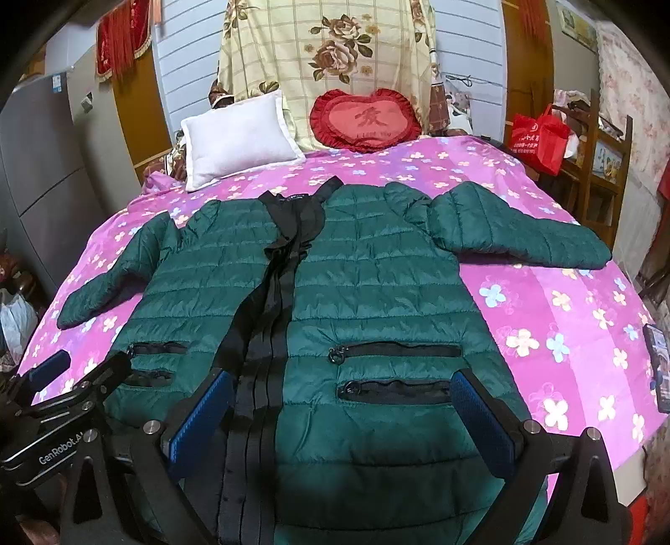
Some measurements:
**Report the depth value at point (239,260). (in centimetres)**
Roughly 34.6 cm.

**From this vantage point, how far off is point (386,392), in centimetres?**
19.0 cm from the camera.

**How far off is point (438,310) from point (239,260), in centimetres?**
Around 26.9 cm.

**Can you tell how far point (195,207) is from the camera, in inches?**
I'd say 23.7 in.

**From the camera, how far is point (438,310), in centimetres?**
It's 25.1 cm away.

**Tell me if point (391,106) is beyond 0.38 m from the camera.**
Yes

